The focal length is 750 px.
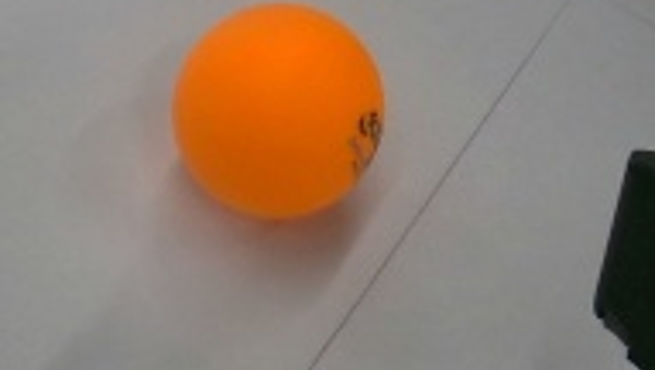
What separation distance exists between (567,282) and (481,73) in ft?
0.188

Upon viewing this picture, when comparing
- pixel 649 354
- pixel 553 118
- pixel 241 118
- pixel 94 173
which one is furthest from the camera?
pixel 553 118

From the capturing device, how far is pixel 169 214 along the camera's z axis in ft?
0.486

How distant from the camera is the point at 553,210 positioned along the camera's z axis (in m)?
0.174

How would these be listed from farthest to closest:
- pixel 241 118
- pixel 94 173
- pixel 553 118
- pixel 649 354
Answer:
pixel 553 118 > pixel 94 173 > pixel 241 118 > pixel 649 354

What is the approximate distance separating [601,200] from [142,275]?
0.106 metres

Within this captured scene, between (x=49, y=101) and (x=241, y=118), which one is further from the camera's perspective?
(x=49, y=101)

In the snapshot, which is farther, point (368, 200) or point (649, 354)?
point (368, 200)

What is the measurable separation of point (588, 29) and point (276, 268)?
11.5 centimetres

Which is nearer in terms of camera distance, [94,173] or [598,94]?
[94,173]

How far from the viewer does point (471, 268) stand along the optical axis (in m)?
0.159

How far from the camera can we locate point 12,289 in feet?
0.431

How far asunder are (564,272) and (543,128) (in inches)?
1.53

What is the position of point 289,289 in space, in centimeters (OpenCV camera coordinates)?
(-0.8, 2.1, 14.6)

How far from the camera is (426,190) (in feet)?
0.551

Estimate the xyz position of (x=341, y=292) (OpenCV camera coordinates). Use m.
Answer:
(0.002, 0.022, 0.148)

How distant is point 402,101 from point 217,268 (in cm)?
6.4

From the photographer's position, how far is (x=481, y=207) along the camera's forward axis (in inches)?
6.66

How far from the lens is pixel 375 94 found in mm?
135

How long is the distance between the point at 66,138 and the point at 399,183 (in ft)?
0.236

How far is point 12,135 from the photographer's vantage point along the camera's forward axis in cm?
14.9

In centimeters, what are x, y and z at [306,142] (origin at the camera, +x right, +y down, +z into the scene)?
(-0.4, -0.7, 12.7)

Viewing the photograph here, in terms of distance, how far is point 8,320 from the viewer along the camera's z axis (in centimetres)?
12.8
